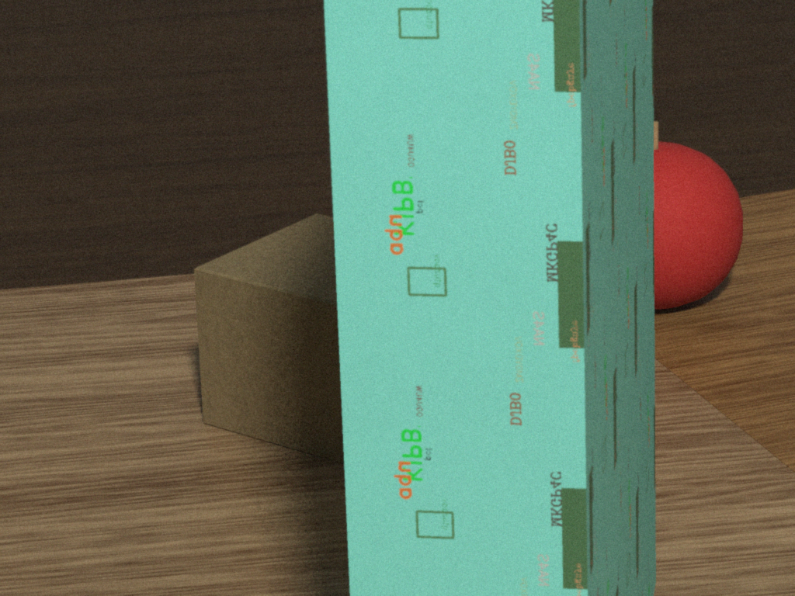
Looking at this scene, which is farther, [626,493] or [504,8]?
[626,493]

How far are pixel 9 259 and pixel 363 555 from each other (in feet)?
10.25

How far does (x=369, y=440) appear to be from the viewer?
749 millimetres

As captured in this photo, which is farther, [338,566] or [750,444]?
[750,444]

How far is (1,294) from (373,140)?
524 mm

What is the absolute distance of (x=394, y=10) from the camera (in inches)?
27.92

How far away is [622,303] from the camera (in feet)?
2.72

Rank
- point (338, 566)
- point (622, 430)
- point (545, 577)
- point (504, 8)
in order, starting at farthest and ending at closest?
1. point (338, 566)
2. point (622, 430)
3. point (545, 577)
4. point (504, 8)

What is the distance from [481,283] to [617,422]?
10.7 cm

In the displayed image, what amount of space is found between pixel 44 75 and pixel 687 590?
12.039 ft

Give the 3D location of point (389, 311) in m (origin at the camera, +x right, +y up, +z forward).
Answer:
(-0.002, -0.003, 0.736)

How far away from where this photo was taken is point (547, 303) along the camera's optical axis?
2.392ft

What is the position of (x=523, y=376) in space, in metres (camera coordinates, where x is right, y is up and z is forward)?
(0.029, -0.018, 0.737)

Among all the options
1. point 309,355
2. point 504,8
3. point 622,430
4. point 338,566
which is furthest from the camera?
point 309,355

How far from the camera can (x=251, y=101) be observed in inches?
173.78

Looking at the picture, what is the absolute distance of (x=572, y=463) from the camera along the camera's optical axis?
29.24 inches

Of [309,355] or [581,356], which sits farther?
[309,355]

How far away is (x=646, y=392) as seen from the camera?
2.999 feet

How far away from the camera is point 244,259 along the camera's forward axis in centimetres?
108.2

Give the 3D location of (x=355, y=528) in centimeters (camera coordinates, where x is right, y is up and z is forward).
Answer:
(-1.0, -5.5, 75.8)

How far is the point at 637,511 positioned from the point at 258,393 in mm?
218

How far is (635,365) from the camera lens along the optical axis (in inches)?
34.42

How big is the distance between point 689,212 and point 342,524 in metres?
0.21
